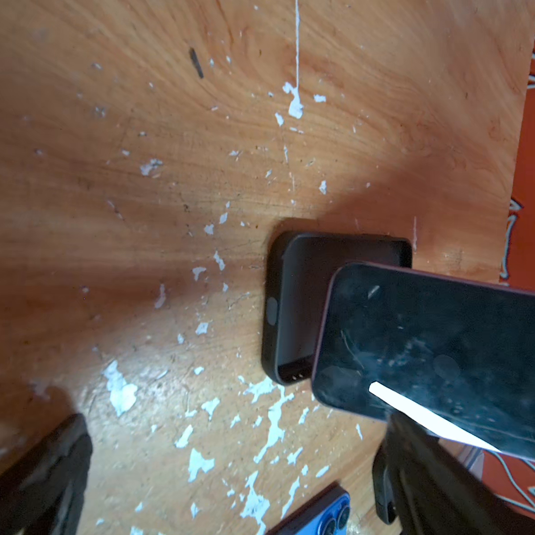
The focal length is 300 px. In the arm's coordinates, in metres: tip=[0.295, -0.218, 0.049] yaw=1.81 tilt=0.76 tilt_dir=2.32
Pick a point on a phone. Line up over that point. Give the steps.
Phone: pixel (456, 348)
Going straight down, the gripper lands at: (173, 383)
Gap right in the image ≈ 0.112 m
Gap up in the image ≈ 0.006 m
Image right, in the arm's axes = (cos(yaw), sin(yaw)) = (cos(1.81), sin(1.81)) = (-0.237, 0.972)
Image up, in the arm's axes = (-sin(yaw), cos(yaw)) = (-0.972, -0.237)
Move = gap right * image right + gap up * image up = 0.112 * (-0.237, 0.972) + 0.006 * (-0.972, -0.237) = (-0.032, 0.107) m
New position = tip + move = (0.295, -0.218) + (-0.032, 0.107) = (0.263, -0.111) m
Distance to move = sqrt((-0.032)^2 + 0.107^2) = 0.112 m
Lined up already (within 0.02 m)? 0.112 >= 0.02, so no
